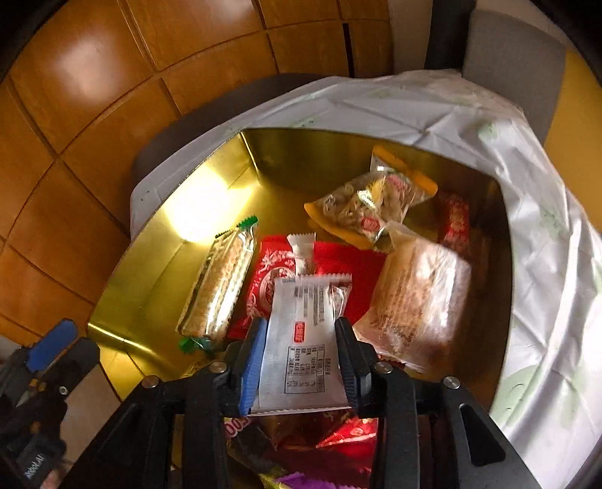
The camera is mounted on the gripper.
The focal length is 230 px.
The image puts the gold tin at [150, 263] at a depth of 7.6 inches.
Measured in 3D, the distance from the gold tin at [150, 263] to the white snack packet at [301, 331] is 6.9 inches.
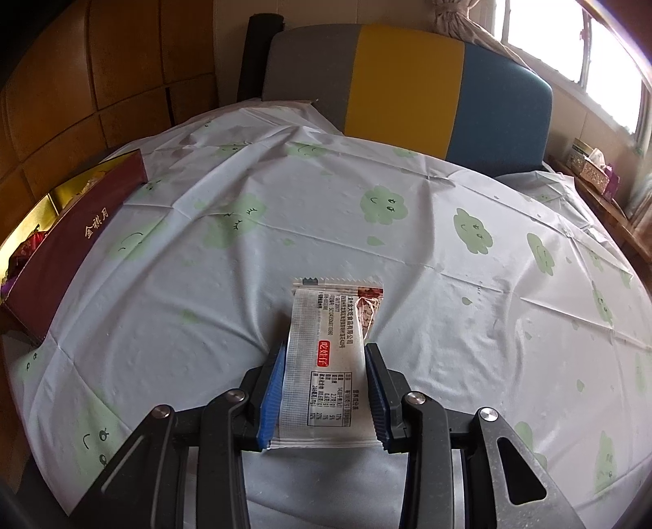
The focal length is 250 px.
The image puts the tablecloth at [407, 265] at a depth of 6.8 inches.
Measured in 3D, the distance from the tablecloth at [407, 265] to the white snack packet at [326, 366] is 4.0 inches.
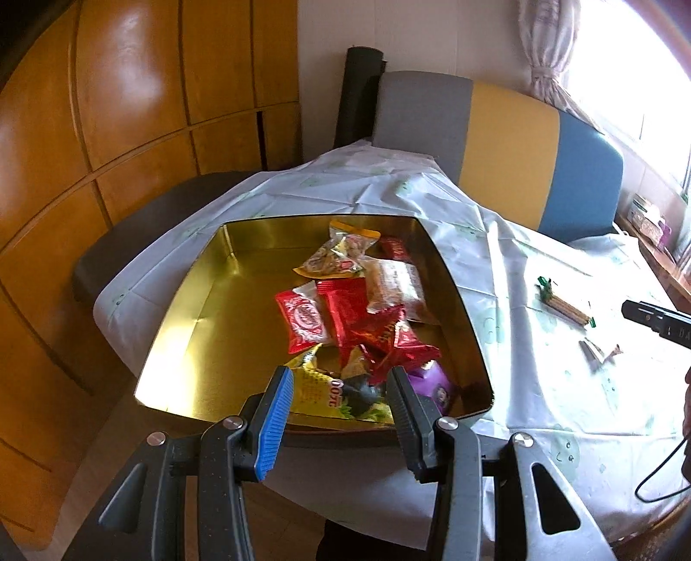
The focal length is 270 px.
The image puts the cracker packet at [565, 304] at a depth of 10.6 inches.
Measured in 3D, the distance from the spot at [356, 459] to the spot at [509, 428] is 5.6 inches.
